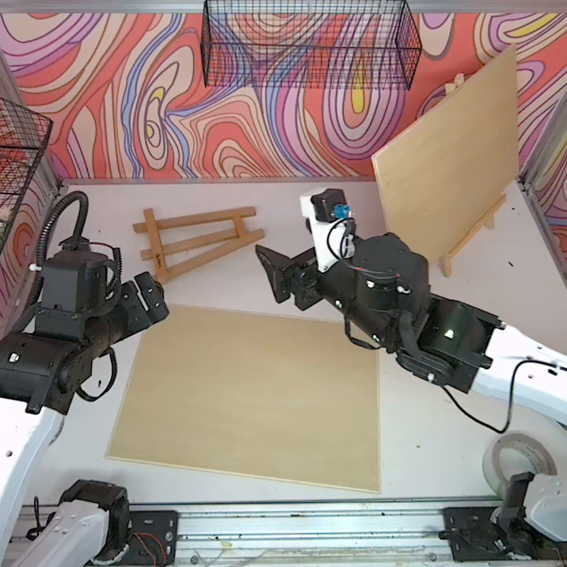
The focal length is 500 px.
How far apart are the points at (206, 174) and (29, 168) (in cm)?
51.1
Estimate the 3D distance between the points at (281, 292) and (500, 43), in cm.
74.8
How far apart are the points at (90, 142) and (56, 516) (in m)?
0.810
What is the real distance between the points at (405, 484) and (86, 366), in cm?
56.6
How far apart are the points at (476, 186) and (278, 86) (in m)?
0.460
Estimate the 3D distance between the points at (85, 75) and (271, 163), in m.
0.462
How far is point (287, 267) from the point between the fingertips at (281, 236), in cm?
9.9
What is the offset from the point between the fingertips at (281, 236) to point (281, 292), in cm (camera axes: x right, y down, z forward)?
-0.2, 6.5, -7.6
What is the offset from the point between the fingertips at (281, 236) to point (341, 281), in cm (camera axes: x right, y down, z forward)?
6.5, 5.0, -10.4
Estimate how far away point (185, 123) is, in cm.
114.4
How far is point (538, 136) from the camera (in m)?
1.178
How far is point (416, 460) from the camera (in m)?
0.823
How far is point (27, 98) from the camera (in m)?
1.076
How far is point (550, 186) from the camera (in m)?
1.192
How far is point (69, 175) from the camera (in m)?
1.252
